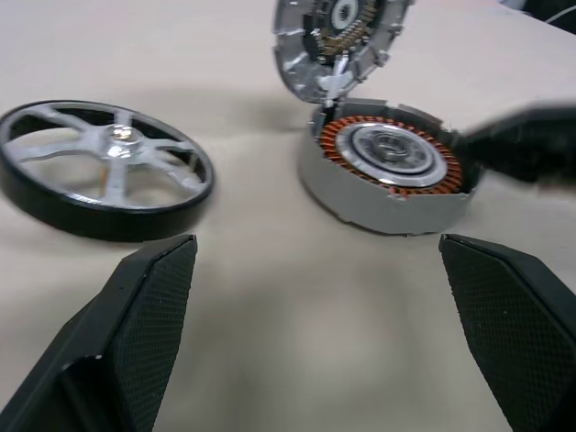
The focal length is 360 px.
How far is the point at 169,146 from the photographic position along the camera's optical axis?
0.548 feet

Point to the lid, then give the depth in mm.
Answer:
[341, 32], 189 mm

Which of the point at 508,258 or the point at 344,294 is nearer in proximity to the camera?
the point at 508,258

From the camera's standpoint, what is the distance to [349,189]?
0.167m

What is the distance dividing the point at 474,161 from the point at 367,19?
0.101 meters

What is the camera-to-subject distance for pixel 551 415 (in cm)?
6.1

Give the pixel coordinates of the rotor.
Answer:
(102, 178)

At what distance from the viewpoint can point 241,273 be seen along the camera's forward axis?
0.144 meters

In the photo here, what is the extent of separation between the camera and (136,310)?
6.4cm

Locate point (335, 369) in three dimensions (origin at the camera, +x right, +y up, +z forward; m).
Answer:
(0.016, -0.051, 0.121)

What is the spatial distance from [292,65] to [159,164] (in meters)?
0.079

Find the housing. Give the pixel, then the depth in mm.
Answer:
(386, 174), 174 mm

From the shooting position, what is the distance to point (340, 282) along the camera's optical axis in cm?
15.0

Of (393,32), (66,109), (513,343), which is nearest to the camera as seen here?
(513,343)

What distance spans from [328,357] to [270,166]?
11.3 cm

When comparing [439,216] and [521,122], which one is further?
[439,216]

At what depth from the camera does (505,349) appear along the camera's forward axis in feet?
0.238

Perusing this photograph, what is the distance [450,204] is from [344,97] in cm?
8.9

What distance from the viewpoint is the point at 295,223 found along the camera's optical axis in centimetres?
17.4

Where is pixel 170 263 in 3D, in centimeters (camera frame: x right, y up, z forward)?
(-2.7, -1.1, 8.3)
